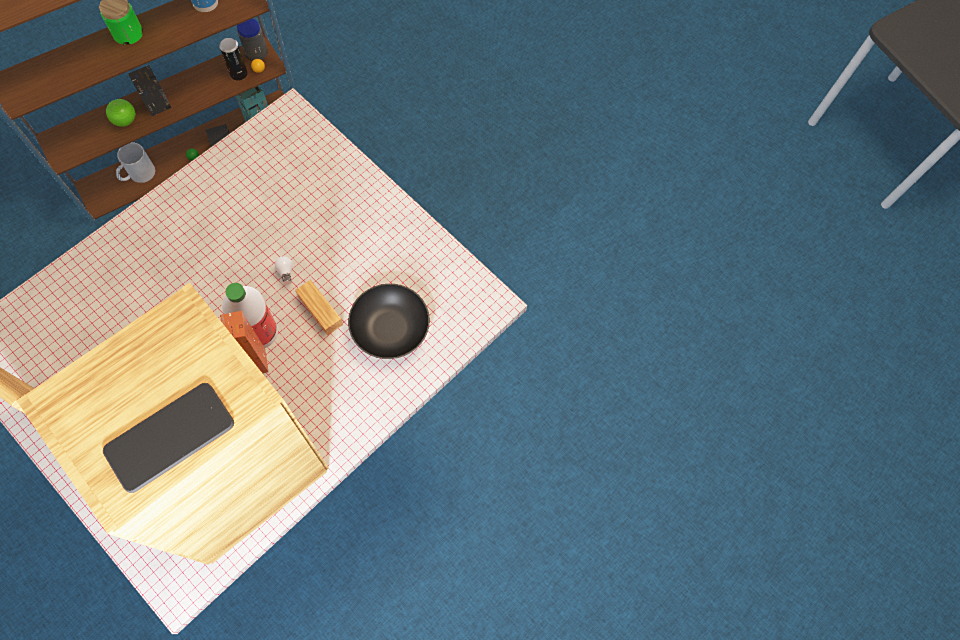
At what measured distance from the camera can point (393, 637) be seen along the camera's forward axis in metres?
2.12

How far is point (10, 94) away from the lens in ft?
6.79

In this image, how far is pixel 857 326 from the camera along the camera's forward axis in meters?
2.52

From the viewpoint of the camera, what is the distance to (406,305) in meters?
1.49

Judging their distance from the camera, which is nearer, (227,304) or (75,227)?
(227,304)

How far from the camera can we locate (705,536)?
225.8cm

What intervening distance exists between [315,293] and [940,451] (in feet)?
6.39

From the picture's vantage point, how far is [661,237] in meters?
2.60

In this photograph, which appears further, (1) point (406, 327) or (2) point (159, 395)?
(1) point (406, 327)

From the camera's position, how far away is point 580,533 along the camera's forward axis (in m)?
2.25

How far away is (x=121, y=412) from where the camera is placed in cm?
97.6

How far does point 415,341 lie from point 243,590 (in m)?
1.10

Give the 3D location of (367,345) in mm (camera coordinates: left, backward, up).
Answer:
(204, -1457, -46)

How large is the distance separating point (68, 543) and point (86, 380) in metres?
1.45

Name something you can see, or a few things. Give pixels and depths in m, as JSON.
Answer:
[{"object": "bowl", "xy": [388, 321], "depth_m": 1.488}, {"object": "box", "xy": [246, 338], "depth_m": 1.282}]

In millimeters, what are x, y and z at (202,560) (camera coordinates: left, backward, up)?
(438, -1264, -379)

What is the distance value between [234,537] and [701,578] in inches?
55.67

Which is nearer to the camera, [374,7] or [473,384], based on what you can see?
[473,384]
